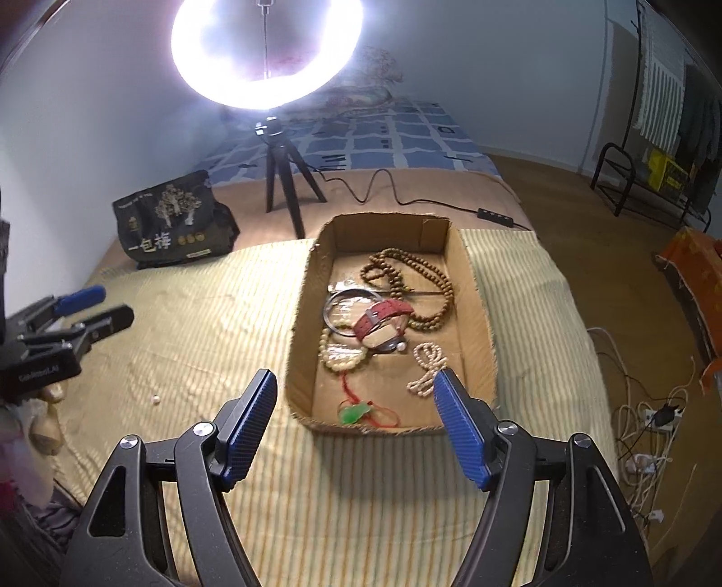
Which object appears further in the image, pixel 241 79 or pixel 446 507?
pixel 241 79

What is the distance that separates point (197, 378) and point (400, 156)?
67.7 cm

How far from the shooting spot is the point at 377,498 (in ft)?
0.66

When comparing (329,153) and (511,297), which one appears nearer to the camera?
(511,297)

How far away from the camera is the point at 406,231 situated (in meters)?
0.37

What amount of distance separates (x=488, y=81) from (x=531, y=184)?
666 mm

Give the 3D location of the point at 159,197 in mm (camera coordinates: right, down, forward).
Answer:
(-323, -168, 351)

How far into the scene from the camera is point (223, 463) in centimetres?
6.4

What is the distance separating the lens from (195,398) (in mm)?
271

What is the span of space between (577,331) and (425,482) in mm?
283

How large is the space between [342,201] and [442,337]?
1.094 ft

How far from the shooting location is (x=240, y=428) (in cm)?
7.6

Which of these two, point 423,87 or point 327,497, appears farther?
point 423,87

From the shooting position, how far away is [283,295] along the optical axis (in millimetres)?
359

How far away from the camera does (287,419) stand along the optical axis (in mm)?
256

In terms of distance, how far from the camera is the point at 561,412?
0.23 m

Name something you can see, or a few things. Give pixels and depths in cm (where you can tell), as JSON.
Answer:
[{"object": "metal bangle", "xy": [335, 298]}, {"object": "white pearl strand", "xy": [427, 368]}, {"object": "cream bead bracelet", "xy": [339, 359]}, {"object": "cardboard box", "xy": [298, 325], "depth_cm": 25.8}, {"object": "black tripod", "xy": [284, 180], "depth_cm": 40.2}, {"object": "red watch strap", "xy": [384, 314], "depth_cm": 25.6}]

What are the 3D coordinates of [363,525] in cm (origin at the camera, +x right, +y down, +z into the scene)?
(0.7, 19.8, 18.6)
